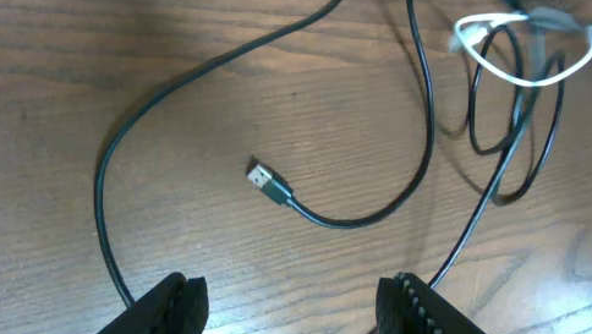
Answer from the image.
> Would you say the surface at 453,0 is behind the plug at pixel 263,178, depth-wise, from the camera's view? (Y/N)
Y
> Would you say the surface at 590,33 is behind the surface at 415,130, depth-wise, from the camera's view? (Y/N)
Y
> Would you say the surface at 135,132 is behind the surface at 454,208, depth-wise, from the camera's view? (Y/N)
N
